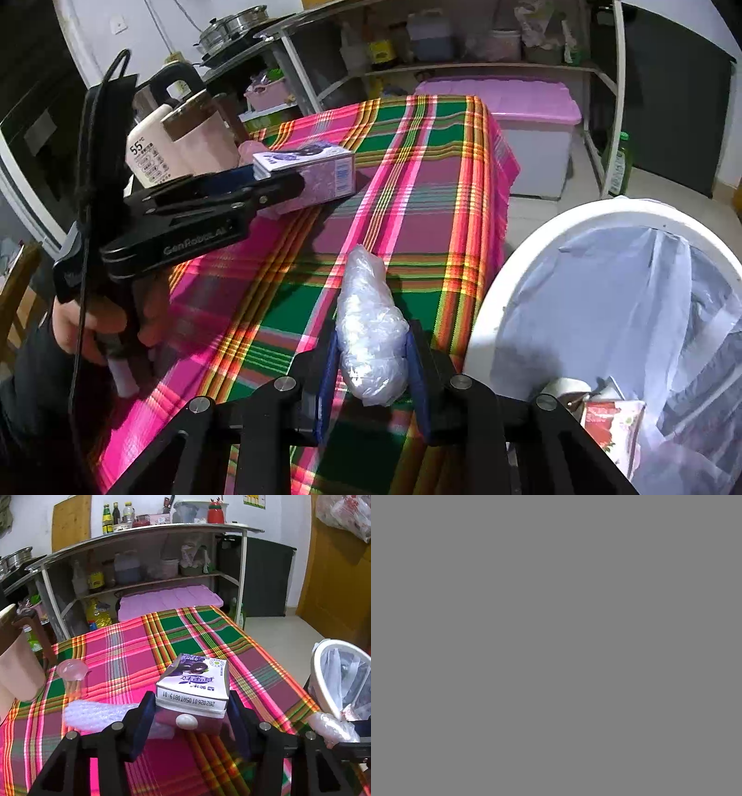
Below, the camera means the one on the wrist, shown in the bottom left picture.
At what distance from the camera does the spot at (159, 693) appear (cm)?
10.9
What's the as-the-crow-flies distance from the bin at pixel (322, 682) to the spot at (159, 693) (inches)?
8.3
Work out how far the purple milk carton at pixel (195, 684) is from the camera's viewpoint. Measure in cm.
11.2
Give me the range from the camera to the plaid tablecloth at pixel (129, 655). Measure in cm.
23.0
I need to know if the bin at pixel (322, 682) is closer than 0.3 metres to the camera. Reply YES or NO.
YES
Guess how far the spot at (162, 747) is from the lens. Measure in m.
0.128
